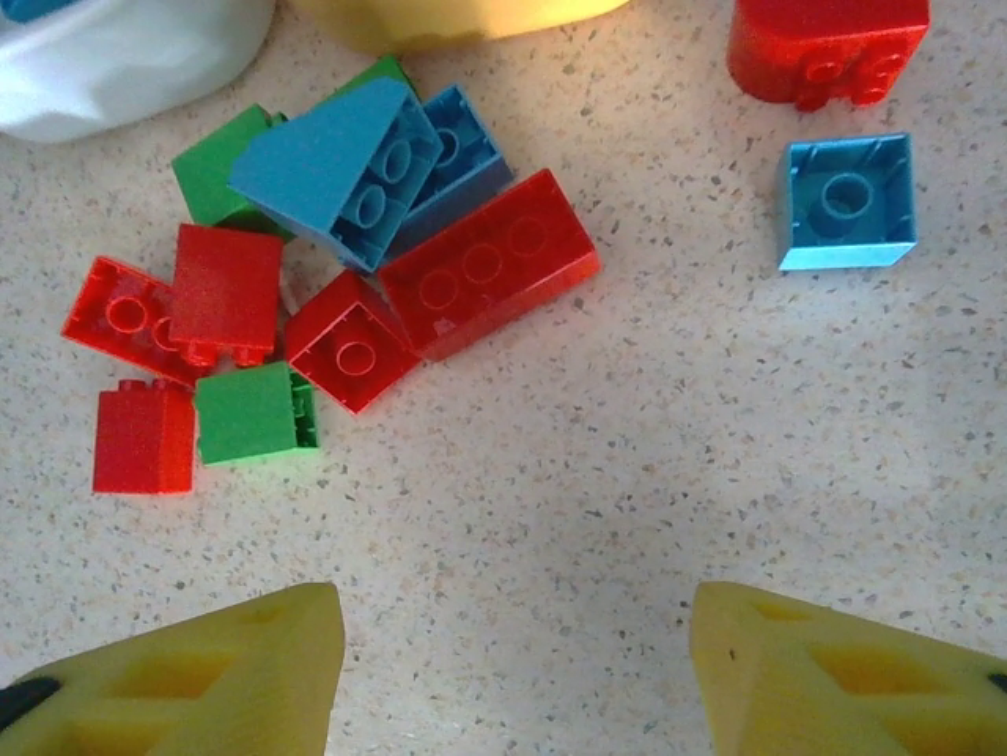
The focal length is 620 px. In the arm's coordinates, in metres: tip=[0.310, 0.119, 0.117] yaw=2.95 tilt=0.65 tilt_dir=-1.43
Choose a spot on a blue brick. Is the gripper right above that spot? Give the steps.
Blue brick: pixel (844, 189)
Going straight down, the gripper lands at: (593, 542)
Gap right in the picture ≈ 0.076 m
Gap up in the picture ≈ 0.101 m
Picture right, in the arm's axes = (cos(yaw), sin(yaw)) = (cos(2.95), sin(2.95)) = (-0.982, 0.190)
Picture up, in the arm's axes = (-sin(yaw), cos(yaw)) = (-0.190, -0.982)
Move = gap right * picture right + gap up * picture up = 0.076 * (-0.982, 0.190) + 0.101 * (-0.190, -0.982) = (-0.094, -0.085) m
Target = tip + move = (0.310, 0.119) + (-0.094, -0.085) = (0.216, 0.034) m
Distance to move = sqrt((-0.094)^2 + (-0.085)^2) = 0.127 m
Lined up (within 0.02 m)? 0.127 >= 0.02, so no
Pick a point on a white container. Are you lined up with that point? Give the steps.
White container: pixel (96, 66)
Going straight down, the gripper lands at: (593, 542)
Gap right in the picture ≈ -0.160 m
Gap up in the picture ≈ 0.160 m
Picture right, in the arm's axes = (cos(yaw), sin(yaw)) = (cos(2.95), sin(2.95)) = (-0.982, 0.190)
Picture up, in the arm's axes = (-sin(yaw), cos(yaw)) = (-0.190, -0.982)
Move = gap right * picture right + gap up * picture up = -0.160 * (-0.982, 0.190) + 0.160 * (-0.190, -0.982) = (0.127, -0.188) m
Target = tip + move = (0.310, 0.119) + (0.127, -0.188) = (0.437, -0.069) m
Distance to move = sqrt(0.127^2 + (-0.188)^2) = 0.227 m
Lined up (within 0.02 m)? 0.227 >= 0.02, so no
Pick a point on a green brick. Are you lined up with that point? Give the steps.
Green brick: pixel (257, 413)
Going straight down, the gripper lands at: (593, 542)
Gap right in the picture ≈ -0.112 m
Gap up in the picture ≈ 0.043 m
Picture right, in the arm's axes = (cos(yaw), sin(yaw)) = (cos(2.95), sin(2.95)) = (-0.982, 0.190)
Picture up, in the arm's axes = (-sin(yaw), cos(yaw)) = (-0.190, -0.982)
Move = gap right * picture right + gap up * picture up = -0.112 * (-0.982, 0.190) + 0.043 * (-0.190, -0.982) = (0.102, -0.064) m
Target = tip + move = (0.310, 0.119) + (0.102, -0.064) = (0.412, 0.055) m
Distance to move = sqrt(0.102^2 + (-0.064)^2) = 0.120 m
Lined up (within 0.02 m)? 0.120 >= 0.02, so no
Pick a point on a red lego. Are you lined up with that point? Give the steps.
Red lego: pixel (509, 259)
Going straight down, the gripper lands at: (593, 542)
Gap right in the picture ≈ -0.021 m
Gap up in the picture ≈ 0.087 m
Picture right, in the arm's axes = (cos(yaw), sin(yaw)) = (cos(2.95), sin(2.95)) = (-0.982, 0.190)
Picture up, in the arm's axes = (-sin(yaw), cos(yaw)) = (-0.190, -0.982)
Move = gap right * picture right + gap up * picture up = -0.021 * (-0.982, 0.190) + 0.087 * (-0.190, -0.982) = (0.004, -0.089) m
Target = tip + move = (0.310, 0.119) + (0.004, -0.089) = (0.314, 0.030) m
Distance to move = sqrt(0.004^2 + (-0.089)^2) = 0.089 m
Lined up (within 0.02 m)? 0.089 >= 0.02, so no
